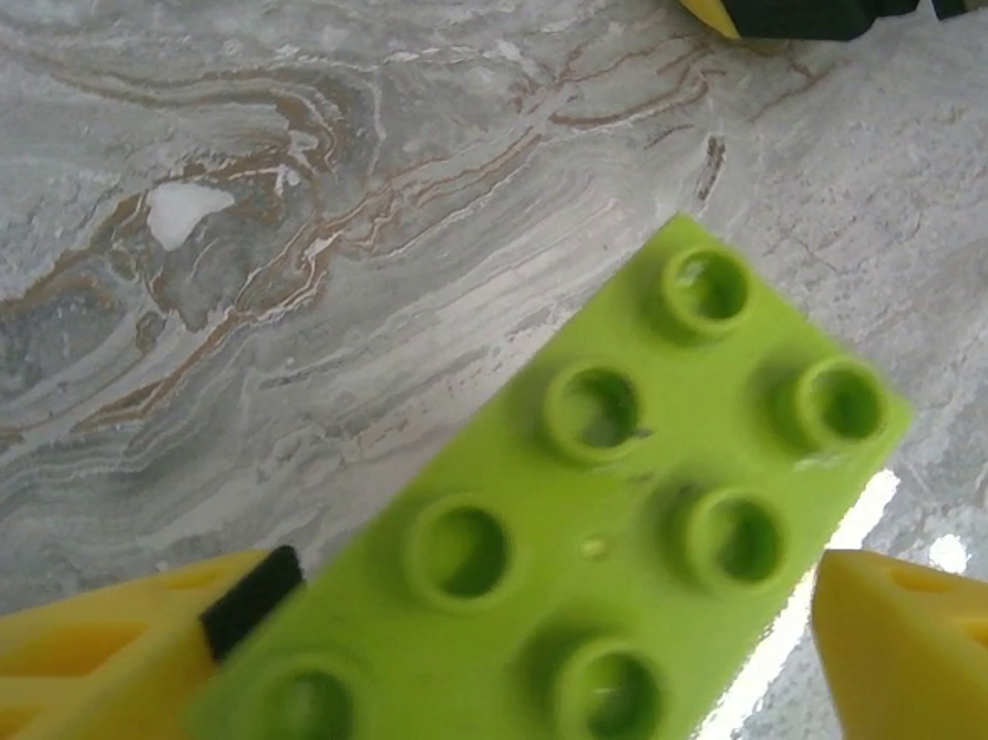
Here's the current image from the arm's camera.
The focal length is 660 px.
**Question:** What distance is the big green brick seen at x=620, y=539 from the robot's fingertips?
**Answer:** Roughly 1.6 in

